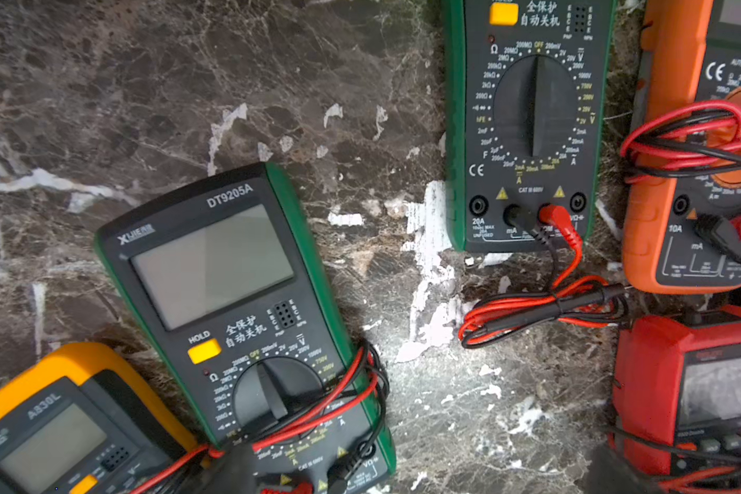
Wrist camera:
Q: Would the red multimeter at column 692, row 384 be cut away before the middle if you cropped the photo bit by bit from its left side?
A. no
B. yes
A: A
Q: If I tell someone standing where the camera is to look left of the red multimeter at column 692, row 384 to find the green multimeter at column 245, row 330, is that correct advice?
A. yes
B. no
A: A
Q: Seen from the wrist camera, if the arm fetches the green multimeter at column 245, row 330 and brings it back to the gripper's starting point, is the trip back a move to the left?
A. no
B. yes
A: A
